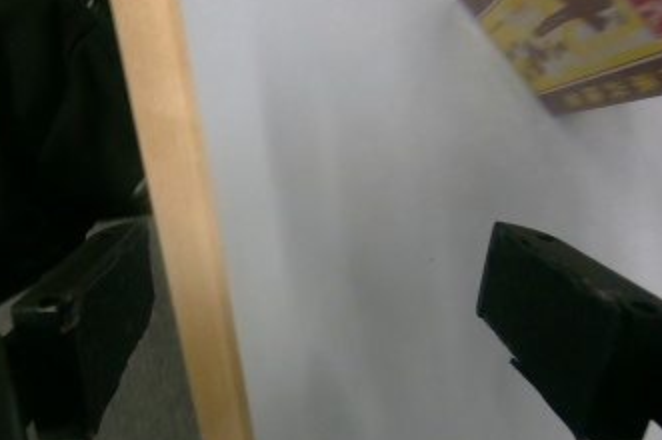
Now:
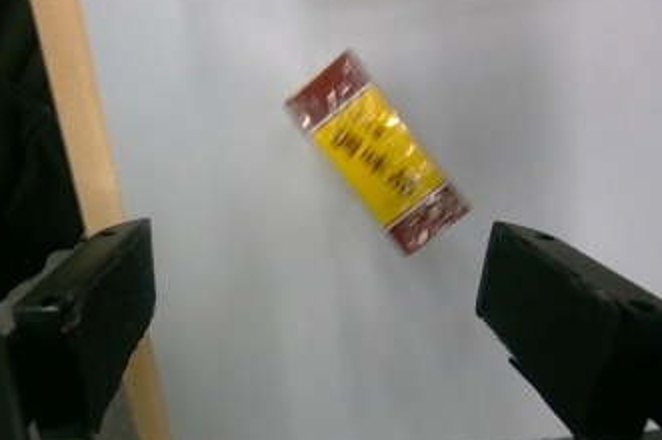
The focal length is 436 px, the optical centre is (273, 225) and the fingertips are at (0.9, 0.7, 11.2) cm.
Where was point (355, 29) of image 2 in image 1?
out of view
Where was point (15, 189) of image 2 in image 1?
[53, 119]
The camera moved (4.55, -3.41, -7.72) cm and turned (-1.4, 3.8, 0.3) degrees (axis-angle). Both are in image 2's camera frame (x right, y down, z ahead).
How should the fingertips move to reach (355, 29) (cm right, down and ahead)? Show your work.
Same point in image 1: out of view, so can't triangulate
Depth by eye ≈ 23.4 cm
Right of the camera = (x - centre x) * depth / focal length = (355 - 273) * 23.4 / 436 = 4.4 cm
Down from the camera = (y - centre y) * depth / focal length = (29 - 225) * 23.4 / 436 = -10.5 cm
Offset = (right, down, depth) - fingertips = (4.4, -10.5, 23.4) - (0.9, 0.7, 11.2) = (3.5, -11.2, 12.2) cm
If I closed now, would that point be between the fingertips? no
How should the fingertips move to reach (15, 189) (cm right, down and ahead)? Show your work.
Same point in image 1: (53, 119)
Lens distortion: small
With the camera's turn undone = (53, 119) rotated by (1.4, -3.8, -0.3) degrees = (13, 105)
Shift in y = 105 - 189 = -84 px
Pixels from centre = 105 - 225 = -120 px
Depth = (focal length * move down - pixels from centre * move ahead) / shift = (436 * (-3.41) - (-120) * (-7.72)) / (-84) = (-1486.76 - 926.4) / (-84) = -2413.16 / (-84) = 28.7 cm
Right of the camera ≈ -17.1 cm
Down from the camera ≈ -2.4 cm
Offset = (right, down, depth) - fingertips = (-17.1, -2.4, 28.7) - (0.9, 0.7, 11.2) = (-18.0, -3.1, 17.5) cm
If I closed now, would that point be between the fingertips? no
